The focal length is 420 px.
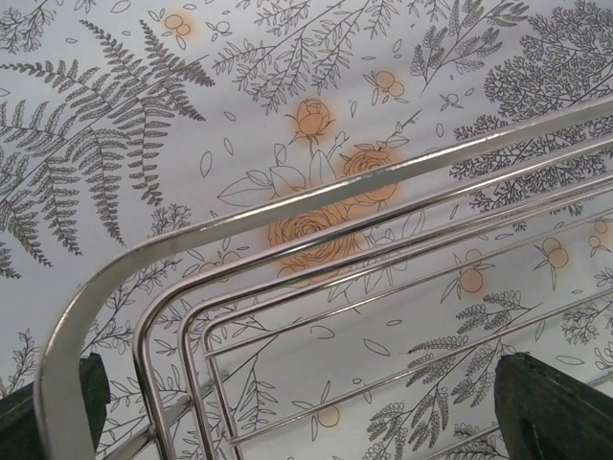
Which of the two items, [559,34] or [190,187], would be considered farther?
[559,34]

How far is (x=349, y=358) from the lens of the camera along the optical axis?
179 mm

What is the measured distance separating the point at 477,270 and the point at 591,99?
121 millimetres

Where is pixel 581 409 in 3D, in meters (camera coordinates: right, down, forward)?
(0.044, 0.029, 0.068)

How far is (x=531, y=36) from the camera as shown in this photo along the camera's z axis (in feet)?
0.760

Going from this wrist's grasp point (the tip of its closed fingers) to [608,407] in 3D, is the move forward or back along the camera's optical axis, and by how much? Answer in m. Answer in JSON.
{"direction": "back", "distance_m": 0.029}

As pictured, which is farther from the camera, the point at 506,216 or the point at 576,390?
the point at 506,216

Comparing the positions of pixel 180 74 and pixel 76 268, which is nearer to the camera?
pixel 76 268

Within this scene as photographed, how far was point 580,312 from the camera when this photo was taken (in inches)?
7.87

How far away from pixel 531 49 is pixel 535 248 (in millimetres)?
112

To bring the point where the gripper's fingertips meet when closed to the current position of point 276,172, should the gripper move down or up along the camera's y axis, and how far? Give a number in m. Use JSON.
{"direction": "up", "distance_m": 0.061}

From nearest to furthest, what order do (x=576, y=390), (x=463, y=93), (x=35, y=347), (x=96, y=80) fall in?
(x=576, y=390) < (x=35, y=347) < (x=96, y=80) < (x=463, y=93)

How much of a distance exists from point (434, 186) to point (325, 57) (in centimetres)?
8.4

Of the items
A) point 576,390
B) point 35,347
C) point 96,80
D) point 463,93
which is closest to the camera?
point 576,390

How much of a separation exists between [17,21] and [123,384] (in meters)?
0.175

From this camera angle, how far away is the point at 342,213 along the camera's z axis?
0.632 feet

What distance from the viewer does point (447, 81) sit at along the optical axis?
21.7cm

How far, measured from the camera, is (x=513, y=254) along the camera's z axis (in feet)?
0.660

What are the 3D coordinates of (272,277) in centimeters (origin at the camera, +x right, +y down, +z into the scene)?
(-1.5, 2.1, 18.1)

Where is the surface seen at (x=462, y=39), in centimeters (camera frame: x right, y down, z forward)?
(8.3, -10.2, 22.4)

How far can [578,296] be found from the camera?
201mm

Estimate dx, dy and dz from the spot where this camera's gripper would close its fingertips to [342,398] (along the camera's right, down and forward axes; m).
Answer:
(0.017, 0.037, 0.080)

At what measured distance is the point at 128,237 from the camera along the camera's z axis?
176 mm

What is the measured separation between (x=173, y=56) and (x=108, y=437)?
0.170 meters

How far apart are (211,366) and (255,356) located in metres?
0.019

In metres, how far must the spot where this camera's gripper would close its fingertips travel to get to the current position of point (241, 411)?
0.086

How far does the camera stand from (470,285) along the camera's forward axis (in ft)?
0.638
